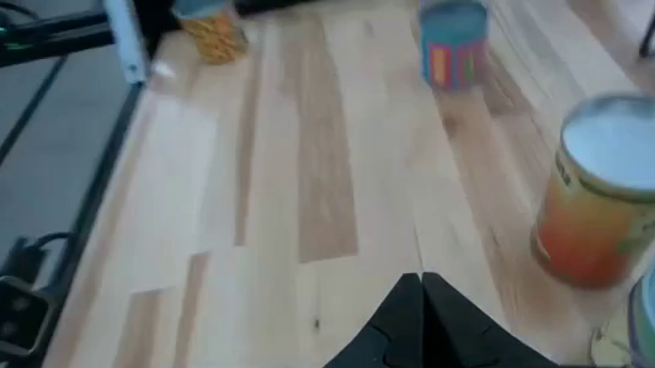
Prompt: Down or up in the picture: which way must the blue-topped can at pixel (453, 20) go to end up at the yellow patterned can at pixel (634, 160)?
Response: Down.

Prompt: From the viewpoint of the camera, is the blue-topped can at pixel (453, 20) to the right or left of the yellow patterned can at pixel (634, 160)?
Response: Left.

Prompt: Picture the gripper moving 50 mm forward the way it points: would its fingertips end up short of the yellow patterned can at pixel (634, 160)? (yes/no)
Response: Yes.

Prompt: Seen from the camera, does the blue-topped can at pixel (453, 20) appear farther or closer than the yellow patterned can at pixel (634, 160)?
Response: Farther.

